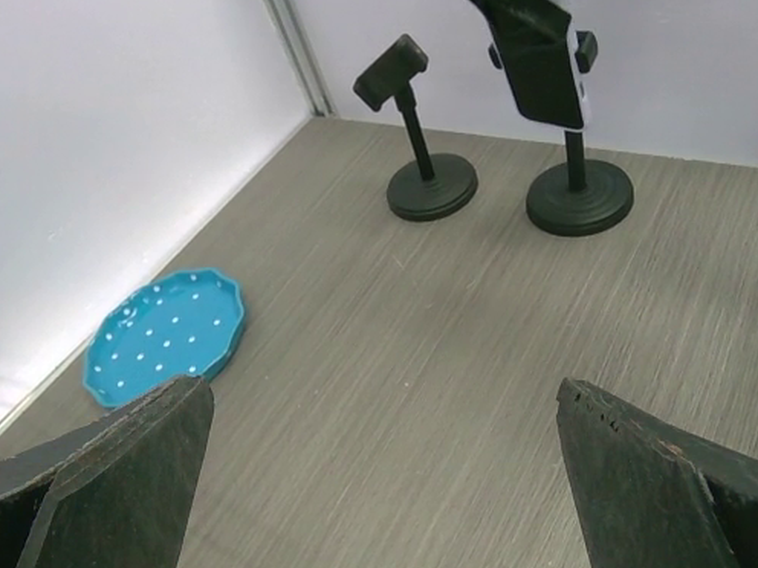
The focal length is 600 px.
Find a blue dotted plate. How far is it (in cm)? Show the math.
Position in the image: (179, 327)
Edge pixels: (85, 358), (243, 310)
Span in the image = sqrt((243 - 85)^2 + (358 - 310)^2) = 165 px
Real span: about 19.3 cm
Distance from the camera = focal length * real span / span in the image = 600 * 19.3 / 165 = 70.2 cm
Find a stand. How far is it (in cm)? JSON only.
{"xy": [581, 197], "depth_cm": 63.1}
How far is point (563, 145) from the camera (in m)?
0.727
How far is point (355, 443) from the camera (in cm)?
53.6
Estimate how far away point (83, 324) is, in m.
0.761
